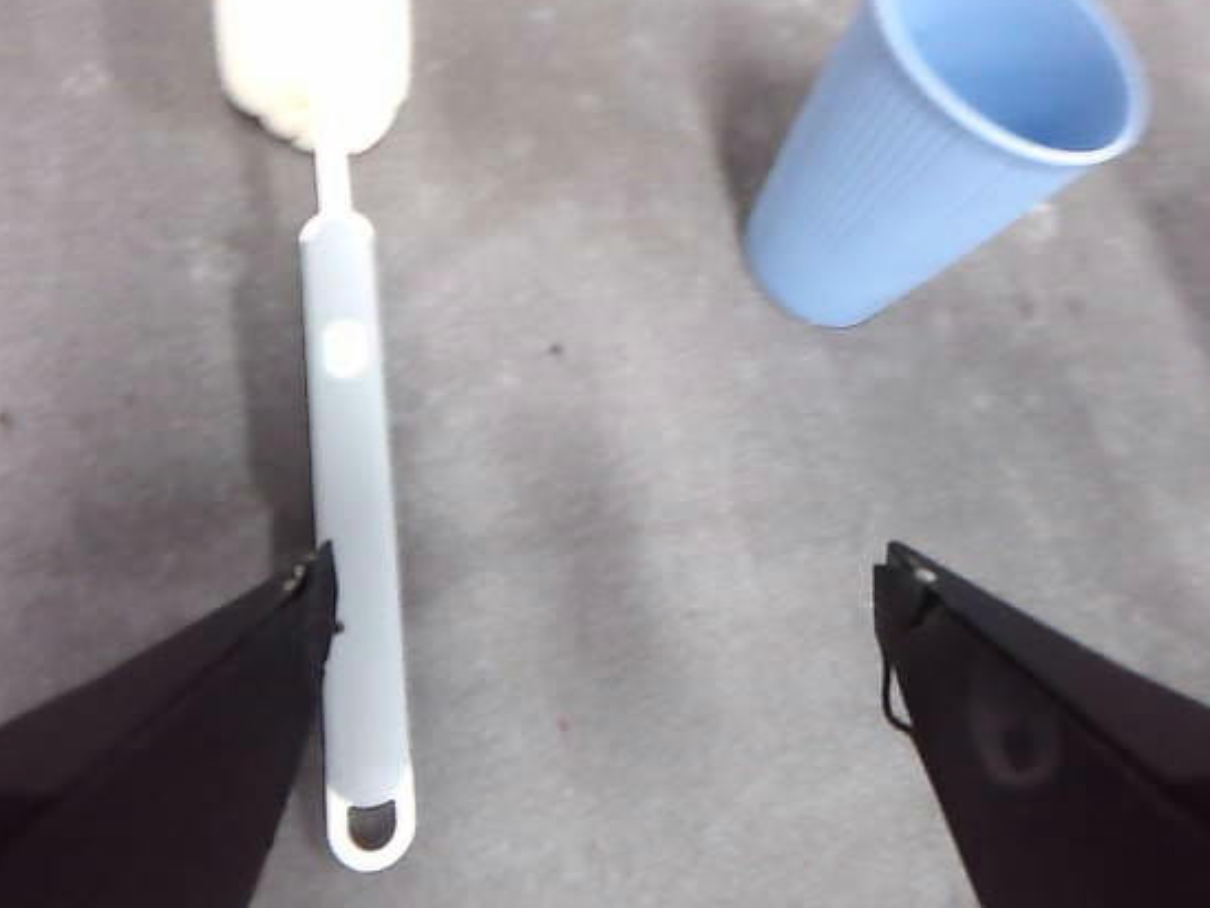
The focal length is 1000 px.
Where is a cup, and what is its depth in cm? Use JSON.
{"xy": [981, 80], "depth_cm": 31.3}
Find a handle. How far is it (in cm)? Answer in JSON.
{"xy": [363, 688], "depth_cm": 23.1}
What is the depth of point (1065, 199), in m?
0.424
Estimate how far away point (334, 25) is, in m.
0.285
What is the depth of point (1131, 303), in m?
0.406
